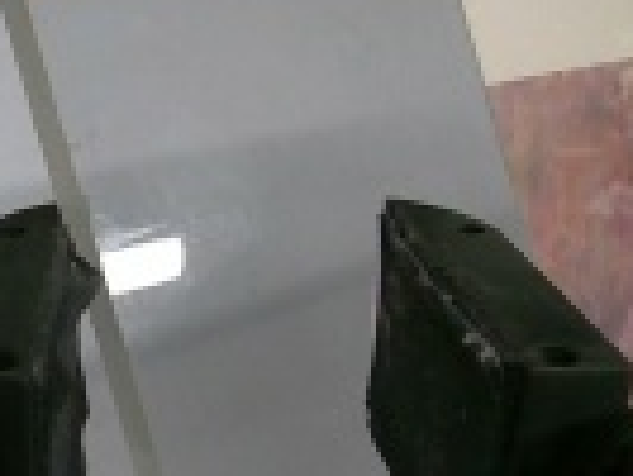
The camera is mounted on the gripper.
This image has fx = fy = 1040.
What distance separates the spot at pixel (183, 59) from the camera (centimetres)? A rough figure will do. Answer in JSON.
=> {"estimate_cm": 12}
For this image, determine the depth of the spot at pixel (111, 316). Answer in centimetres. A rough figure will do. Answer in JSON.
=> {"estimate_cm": 10}
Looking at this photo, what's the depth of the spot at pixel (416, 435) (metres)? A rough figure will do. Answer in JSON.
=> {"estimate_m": 0.10}
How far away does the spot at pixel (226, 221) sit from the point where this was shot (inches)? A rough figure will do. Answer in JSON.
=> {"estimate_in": 5}
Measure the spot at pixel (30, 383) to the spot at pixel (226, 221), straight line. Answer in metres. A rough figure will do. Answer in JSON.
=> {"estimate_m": 0.05}
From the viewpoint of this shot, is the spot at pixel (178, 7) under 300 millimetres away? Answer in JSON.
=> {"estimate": true}
